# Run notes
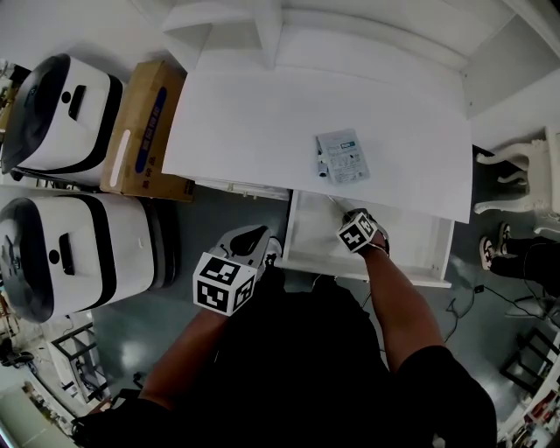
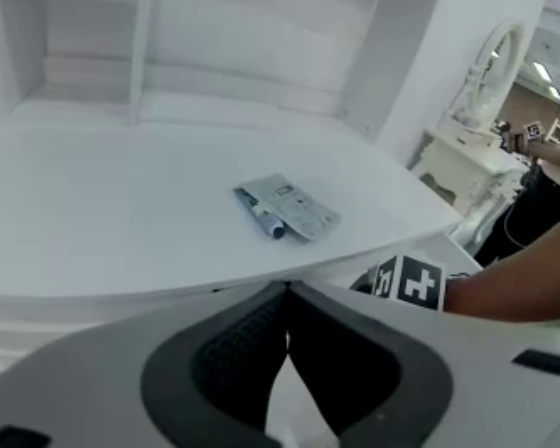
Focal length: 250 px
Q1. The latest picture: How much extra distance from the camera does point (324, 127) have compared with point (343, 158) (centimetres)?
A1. 14.0 cm.

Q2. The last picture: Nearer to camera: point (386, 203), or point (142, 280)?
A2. Point (142, 280).

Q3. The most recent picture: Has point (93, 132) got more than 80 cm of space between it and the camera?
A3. No.

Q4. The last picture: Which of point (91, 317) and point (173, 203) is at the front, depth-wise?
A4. Point (91, 317).

